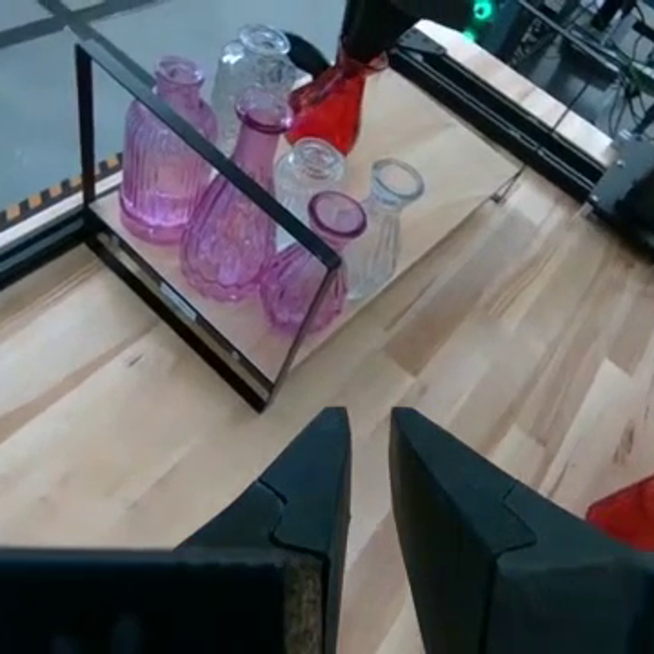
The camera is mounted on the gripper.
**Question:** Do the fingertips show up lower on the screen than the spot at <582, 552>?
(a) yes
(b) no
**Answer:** b

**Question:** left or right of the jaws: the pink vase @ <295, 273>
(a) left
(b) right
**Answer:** a

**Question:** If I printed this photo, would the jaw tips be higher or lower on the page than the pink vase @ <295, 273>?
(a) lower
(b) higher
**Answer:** a

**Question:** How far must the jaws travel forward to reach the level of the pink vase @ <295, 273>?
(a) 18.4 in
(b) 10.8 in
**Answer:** b

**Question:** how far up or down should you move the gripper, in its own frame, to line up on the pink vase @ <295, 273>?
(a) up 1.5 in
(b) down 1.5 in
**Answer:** b

